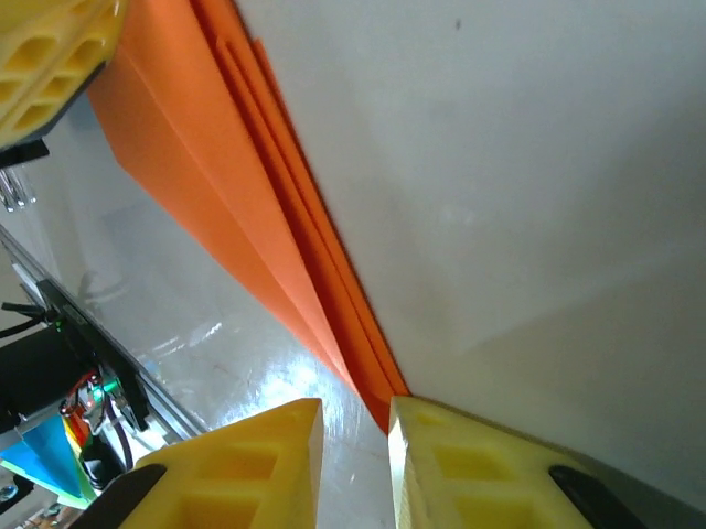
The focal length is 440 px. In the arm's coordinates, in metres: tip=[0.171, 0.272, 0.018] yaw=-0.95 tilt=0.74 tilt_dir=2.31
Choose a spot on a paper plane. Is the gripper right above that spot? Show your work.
Paper plane: at (255, 220)
Where the gripper would land: (373, 404)
Error right in the image: about -0.036 m
Error up in the image: about 0.034 m
Image right, in the arm's axes = (cos(yaw), sin(yaw)) = (cos(-0.95), sin(-0.95)) = (0.582, -0.813)
Image up, in the arm's axes = (-sin(yaw), cos(yaw)) = (0.813, 0.582)
Move = error right * image right + error up * image up = -0.036 * (0.582, -0.813) + 0.034 * (0.813, 0.582) = (0.007, 0.049) m
New position = tip + move = (0.171, 0.272) + (0.007, 0.049) = (0.178, 0.321) m
Distance to move = sqrt(0.007^2 + 0.049^2) = 0.049 m
Lined up (within 0.02 m)? 0.049 >= 0.02, so no
